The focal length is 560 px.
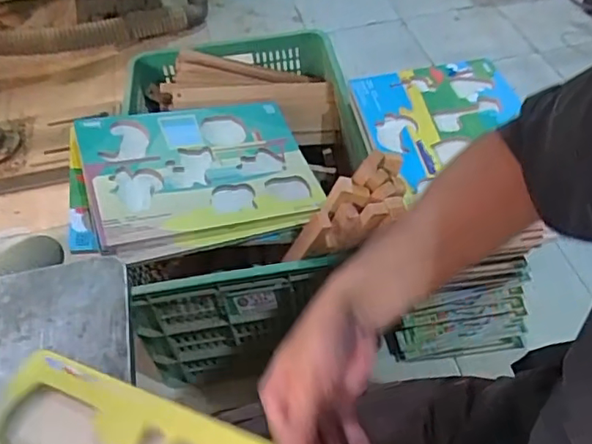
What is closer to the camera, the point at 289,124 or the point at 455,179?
the point at 455,179

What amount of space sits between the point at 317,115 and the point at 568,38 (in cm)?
98.9

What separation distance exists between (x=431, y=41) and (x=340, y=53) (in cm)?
28.7

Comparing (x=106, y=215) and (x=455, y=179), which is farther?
(x=106, y=215)

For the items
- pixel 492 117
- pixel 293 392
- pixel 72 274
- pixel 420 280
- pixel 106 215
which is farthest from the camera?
pixel 492 117

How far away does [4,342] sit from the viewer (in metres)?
0.453

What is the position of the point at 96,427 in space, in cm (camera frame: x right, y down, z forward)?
(-14.0, 14.4, 39.3)

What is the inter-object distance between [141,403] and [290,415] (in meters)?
0.108

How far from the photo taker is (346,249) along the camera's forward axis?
0.765 m

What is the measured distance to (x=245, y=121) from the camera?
0.948m

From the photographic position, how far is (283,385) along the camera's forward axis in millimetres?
397

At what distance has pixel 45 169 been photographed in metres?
1.332

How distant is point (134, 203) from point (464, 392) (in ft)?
1.715

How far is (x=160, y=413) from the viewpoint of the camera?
1.294 feet

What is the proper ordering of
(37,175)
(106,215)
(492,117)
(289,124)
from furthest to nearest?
(37,175) → (289,124) → (492,117) → (106,215)

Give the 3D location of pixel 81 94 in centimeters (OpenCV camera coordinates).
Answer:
(-62.6, -37.3, 163.5)

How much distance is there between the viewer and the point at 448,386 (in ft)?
1.762

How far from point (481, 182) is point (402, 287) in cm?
11.4

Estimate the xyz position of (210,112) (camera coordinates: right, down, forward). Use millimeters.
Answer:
(-145, -186, 953)

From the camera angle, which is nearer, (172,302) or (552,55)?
(172,302)

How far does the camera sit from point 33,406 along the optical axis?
15.94 inches

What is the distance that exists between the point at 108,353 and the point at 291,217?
18.39 inches

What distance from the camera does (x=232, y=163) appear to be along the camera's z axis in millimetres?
900
